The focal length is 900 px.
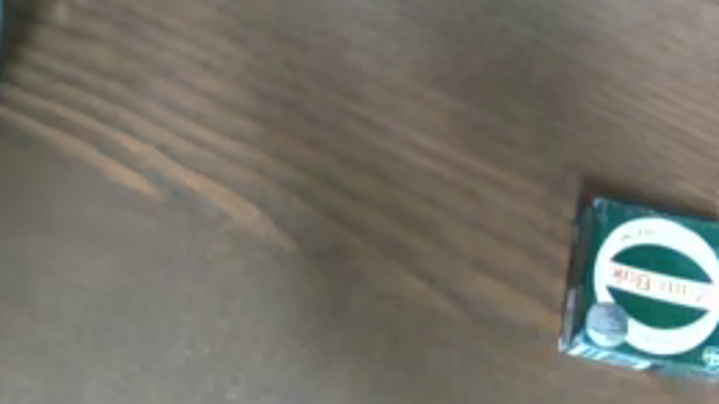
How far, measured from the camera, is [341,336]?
369 millimetres

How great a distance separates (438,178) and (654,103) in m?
0.111

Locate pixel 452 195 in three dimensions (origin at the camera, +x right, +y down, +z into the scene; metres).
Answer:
(0.041, -0.003, 0.394)

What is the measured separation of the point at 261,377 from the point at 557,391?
12.3cm

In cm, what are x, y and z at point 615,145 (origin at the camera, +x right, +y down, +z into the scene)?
(11.7, -2.6, 41.0)

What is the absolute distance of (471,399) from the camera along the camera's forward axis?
36.7cm

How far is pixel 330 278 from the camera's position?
14.83 inches

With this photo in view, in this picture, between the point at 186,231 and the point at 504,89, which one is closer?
the point at 186,231

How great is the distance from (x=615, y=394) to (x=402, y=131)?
0.145m

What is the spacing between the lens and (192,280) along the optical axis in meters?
0.370

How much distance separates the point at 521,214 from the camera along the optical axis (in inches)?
15.53

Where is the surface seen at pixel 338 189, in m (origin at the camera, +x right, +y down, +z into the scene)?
(-0.009, -0.005, 0.389)

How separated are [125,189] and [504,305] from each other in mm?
167

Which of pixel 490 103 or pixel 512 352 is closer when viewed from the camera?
pixel 512 352

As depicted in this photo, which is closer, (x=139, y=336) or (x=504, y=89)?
(x=139, y=336)

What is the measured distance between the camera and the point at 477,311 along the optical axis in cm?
37.9

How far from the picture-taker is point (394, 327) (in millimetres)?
373

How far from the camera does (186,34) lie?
40.5 cm

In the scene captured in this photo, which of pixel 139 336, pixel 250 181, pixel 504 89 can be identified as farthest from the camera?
pixel 504 89

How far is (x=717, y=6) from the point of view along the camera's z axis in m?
0.439

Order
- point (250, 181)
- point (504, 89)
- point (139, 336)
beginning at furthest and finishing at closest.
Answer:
point (504, 89), point (250, 181), point (139, 336)

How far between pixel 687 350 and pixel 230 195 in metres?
0.198

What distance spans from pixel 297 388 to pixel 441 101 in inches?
5.64
